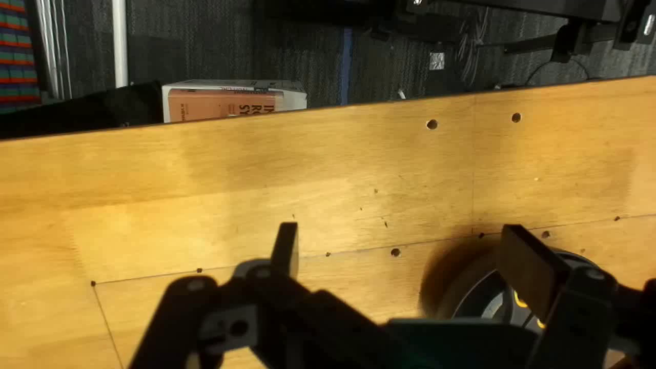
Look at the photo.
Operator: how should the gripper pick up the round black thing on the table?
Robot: grip it gently by its rim
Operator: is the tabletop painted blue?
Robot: no, it's bare wood
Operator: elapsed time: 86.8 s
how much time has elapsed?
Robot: 86.8 s
Operator: Pixel (x=479, y=79) or pixel (x=241, y=93), farther from camera?
Robot: pixel (x=479, y=79)
Operator: Do you think pixel (x=328, y=89) or pixel (x=465, y=283) is closer to the camera?
Robot: pixel (x=465, y=283)
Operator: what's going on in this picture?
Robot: a dark gripper is over a worn wooden tabletop with a round black object near one of its fingers, and there's a dark floor with some clutter beyond the table edge.
Operator: Tell me how far into the scene the point seen at (x=476, y=294) sits, measured from the camera. (Unit: centimetres)
Robot: around 34.9 centimetres
